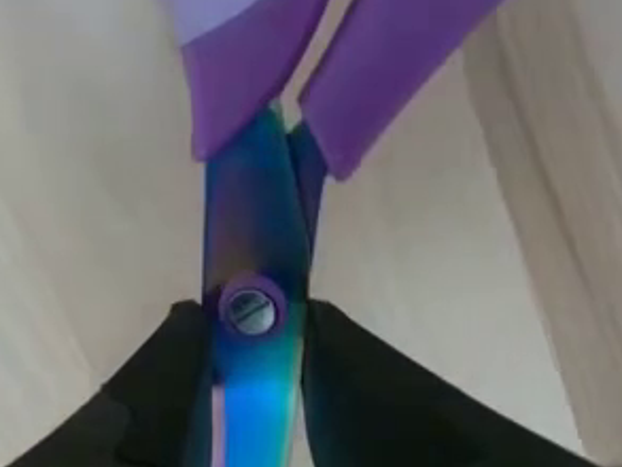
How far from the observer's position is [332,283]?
142 mm

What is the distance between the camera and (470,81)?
12.9 cm

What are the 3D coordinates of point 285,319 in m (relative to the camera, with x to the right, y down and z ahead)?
(-0.004, 0.012, 0.100)

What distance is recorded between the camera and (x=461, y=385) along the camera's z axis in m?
0.15

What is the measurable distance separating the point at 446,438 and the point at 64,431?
0.04 metres

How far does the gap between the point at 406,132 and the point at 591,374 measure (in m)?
0.06

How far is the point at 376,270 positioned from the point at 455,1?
0.213 feet

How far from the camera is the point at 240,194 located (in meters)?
0.10

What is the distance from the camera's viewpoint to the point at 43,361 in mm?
149

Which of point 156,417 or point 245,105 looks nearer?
point 156,417

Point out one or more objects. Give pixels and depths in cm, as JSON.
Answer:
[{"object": "scissors", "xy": [302, 41], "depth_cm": 8.7}]

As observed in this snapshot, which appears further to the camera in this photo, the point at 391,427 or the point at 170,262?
the point at 170,262

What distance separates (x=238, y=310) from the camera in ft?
0.32

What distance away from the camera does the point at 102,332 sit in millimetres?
146

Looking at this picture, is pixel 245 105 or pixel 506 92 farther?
pixel 506 92

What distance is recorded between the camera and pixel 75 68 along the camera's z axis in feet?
0.42

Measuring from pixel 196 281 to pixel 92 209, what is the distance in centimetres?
2.6

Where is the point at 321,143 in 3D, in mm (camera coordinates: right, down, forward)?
(1, -12, 94)
